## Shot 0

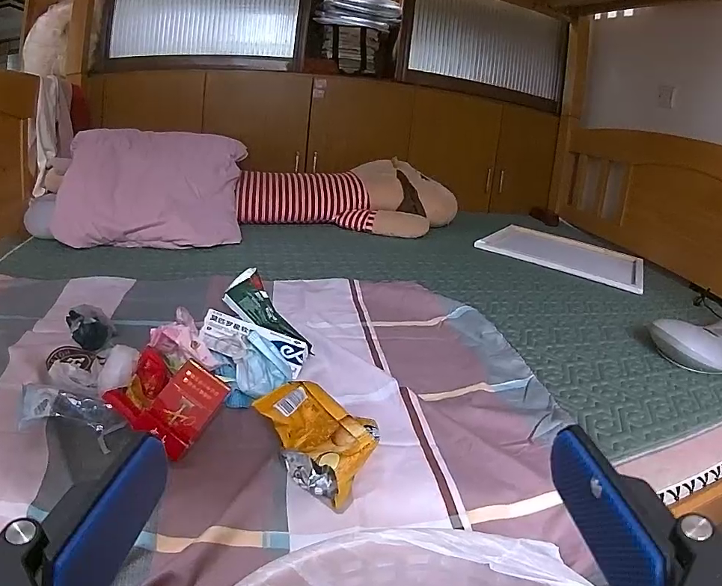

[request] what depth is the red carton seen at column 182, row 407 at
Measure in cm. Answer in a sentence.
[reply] From the lens, the red carton seen at column 182, row 407 is about 42.5 cm away.
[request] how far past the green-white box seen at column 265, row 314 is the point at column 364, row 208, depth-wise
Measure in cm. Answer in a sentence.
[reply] The depth gap between the green-white box seen at column 265, row 314 and the farther point at column 364, row 208 is 75.2 cm.
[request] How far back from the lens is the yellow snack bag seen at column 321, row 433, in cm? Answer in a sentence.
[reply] The range from the camera to the yellow snack bag seen at column 321, row 433 is 41.6 cm.
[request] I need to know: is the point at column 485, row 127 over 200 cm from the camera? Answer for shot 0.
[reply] No.
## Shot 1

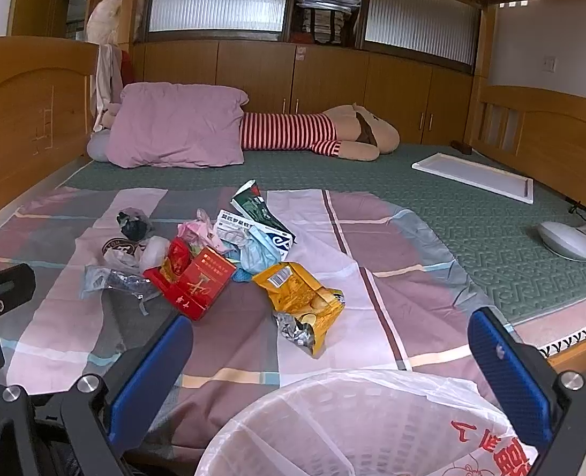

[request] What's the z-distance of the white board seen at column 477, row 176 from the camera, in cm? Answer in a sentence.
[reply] Seen from the camera, the white board seen at column 477, row 176 lies at a depth of 115.2 cm.
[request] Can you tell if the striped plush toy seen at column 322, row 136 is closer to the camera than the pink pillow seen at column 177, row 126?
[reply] No.
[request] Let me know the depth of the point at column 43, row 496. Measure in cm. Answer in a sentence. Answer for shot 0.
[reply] The estimated depth of the point at column 43, row 496 from the camera is 31.8 cm.
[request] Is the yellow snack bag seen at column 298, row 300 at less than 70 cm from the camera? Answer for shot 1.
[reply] Yes.
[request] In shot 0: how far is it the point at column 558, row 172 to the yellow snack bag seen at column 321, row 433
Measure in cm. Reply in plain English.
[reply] Straight-line distance, the point at column 558, row 172 to the yellow snack bag seen at column 321, row 433: 178.8 cm.
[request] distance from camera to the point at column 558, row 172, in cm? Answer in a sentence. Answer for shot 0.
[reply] The distance between the camera and the point at column 558, row 172 comes out to 182.1 cm.
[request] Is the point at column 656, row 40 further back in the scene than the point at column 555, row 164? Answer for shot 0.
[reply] No.
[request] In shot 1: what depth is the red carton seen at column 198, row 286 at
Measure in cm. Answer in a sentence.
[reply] Seen from the camera, the red carton seen at column 198, row 286 lies at a depth of 43.7 cm.
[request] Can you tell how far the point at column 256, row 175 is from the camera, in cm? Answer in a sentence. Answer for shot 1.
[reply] The camera is separated from the point at column 256, row 175 by 99.6 cm.
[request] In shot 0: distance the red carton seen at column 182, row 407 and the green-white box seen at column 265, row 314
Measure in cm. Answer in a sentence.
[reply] Taking depth into account, the red carton seen at column 182, row 407 and the green-white box seen at column 265, row 314 are 18.6 cm apart.
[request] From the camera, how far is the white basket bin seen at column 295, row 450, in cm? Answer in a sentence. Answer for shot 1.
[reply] Measured from the camera, the white basket bin seen at column 295, row 450 is 30.0 cm away.
